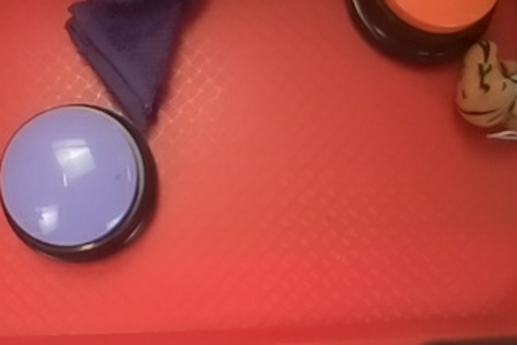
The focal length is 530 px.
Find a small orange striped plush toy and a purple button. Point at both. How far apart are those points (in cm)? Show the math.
Small orange striped plush toy: at (500, 91), depth ≈ 27.0 cm
Purple button: at (72, 179), depth ≈ 26.7 cm
Difference across the image ≈ 22.8 cm
Depth difference = 27.0 - 26.7 = 0.3 cm
Total distance = sqrt(difference across the image^2 + depth difference^2) = sqrt(22.8^2 + 0.3^2) = 22.8 cm
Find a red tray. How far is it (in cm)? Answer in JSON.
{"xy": [356, 264], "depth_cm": 29.6}
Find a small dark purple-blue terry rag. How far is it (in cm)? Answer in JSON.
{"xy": [141, 16], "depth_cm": 28.6}
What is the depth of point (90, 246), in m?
0.270
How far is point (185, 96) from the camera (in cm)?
30.0
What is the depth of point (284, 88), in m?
0.302
